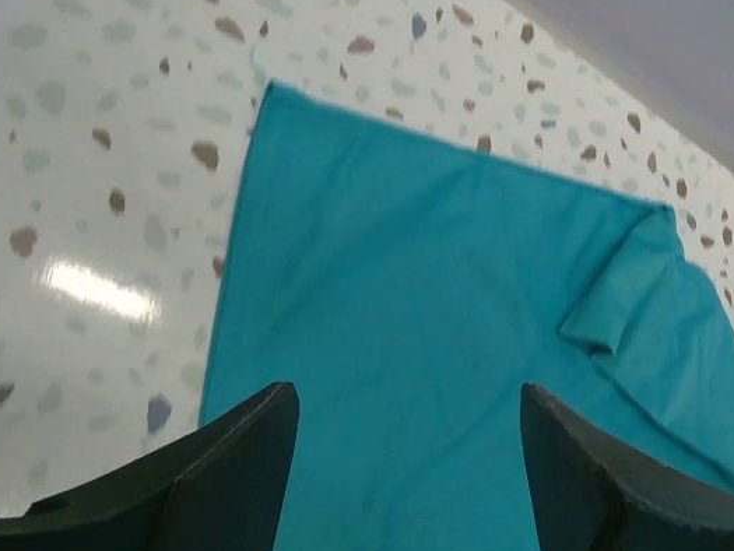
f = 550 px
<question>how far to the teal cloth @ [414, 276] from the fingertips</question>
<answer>9.3 inches</answer>
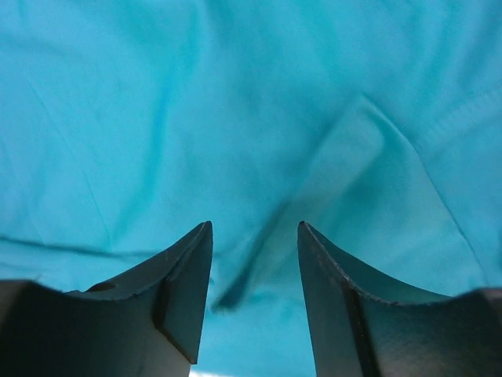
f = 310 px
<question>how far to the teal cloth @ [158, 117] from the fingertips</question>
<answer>4.2 inches</answer>
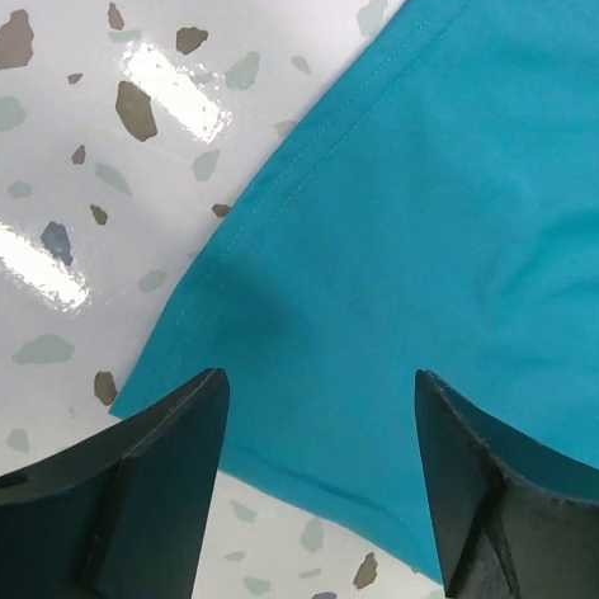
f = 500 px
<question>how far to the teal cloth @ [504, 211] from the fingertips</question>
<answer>5.1 inches</answer>
